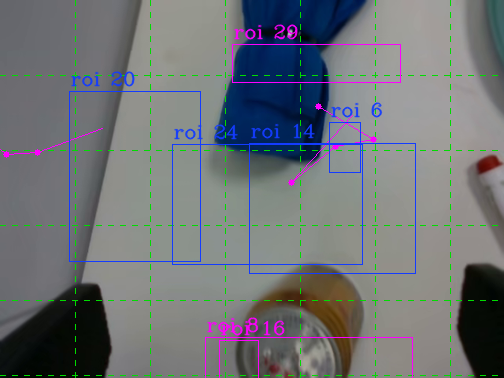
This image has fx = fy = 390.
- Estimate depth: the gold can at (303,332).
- 20.2 centimeters.
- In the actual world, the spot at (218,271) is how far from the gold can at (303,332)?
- 12.8 centimeters.
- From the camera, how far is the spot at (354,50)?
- 30.0 centimeters.
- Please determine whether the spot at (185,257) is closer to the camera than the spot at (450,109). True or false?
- False.
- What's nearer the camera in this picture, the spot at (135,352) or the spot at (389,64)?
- The spot at (389,64).
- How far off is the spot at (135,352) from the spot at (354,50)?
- 31.0 centimeters.
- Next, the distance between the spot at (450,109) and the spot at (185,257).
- 23.4 centimeters.
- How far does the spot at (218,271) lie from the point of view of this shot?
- 31.9 centimeters.
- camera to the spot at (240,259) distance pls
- 31.4 centimeters.
